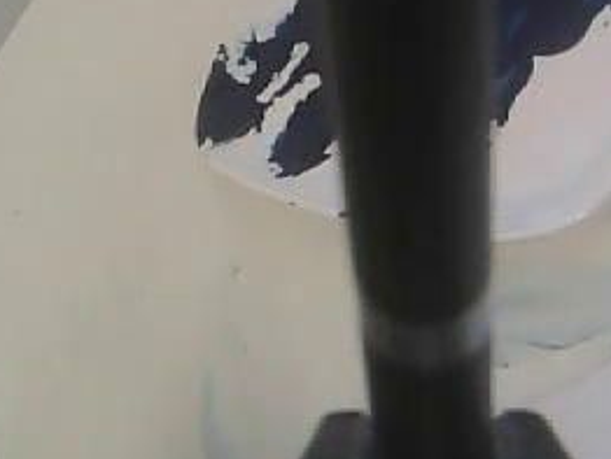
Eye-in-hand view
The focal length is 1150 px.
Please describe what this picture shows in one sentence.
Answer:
A dark, rod-shaped object with a lighter band extends vertically in front of a pale surface, on which a white, curved-edged area bears irregular dark blue patches.
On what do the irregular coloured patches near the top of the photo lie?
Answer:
The patches lie on a white area with a curved edge.
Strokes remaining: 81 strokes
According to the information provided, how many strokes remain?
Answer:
81 strokes
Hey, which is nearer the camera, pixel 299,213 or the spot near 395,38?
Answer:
The spot near 395,38.
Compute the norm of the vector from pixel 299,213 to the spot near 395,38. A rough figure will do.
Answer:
375 mm.
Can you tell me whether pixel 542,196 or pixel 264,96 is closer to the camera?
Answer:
Pixel 542,196.
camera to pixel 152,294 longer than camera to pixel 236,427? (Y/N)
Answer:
Y.
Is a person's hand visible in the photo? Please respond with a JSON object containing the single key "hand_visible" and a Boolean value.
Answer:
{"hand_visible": false}
